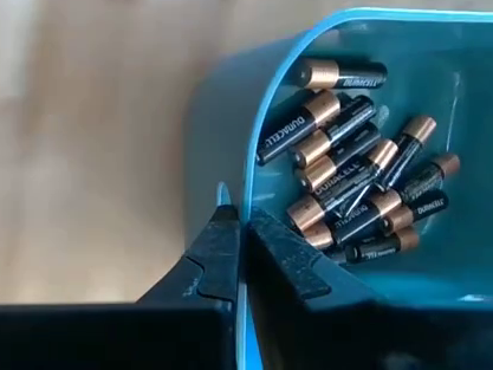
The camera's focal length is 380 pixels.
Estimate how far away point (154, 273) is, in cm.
20.4
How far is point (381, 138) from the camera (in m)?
0.211
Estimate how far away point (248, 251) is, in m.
0.088
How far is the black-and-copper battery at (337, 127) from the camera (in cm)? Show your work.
Physical size ≈ 5.2 cm
Edges: (295, 162), (371, 100)
Size in pixels = √((371 - 295)² + (162 - 100)²) = 98 px
Distance = focal length · physical size / size in pixels = 380 · 5.2 / 98 = 20.2 cm
